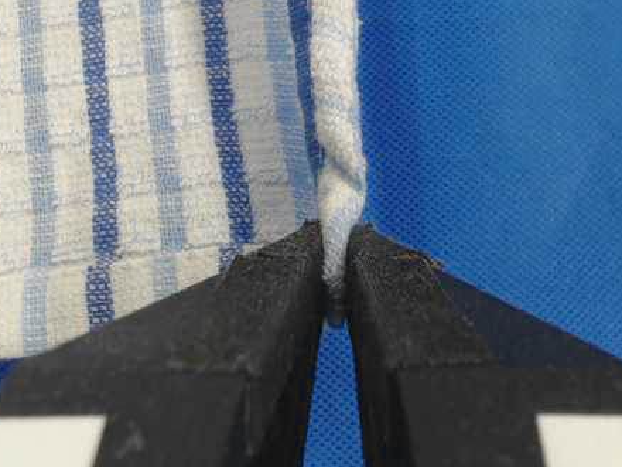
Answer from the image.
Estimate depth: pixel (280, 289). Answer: Depth: 12 centimeters.
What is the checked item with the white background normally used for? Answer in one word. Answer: Drying
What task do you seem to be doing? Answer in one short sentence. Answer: Gripping a checked towel by its edge, perhaps to move or fold it.
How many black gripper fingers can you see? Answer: Two fingers
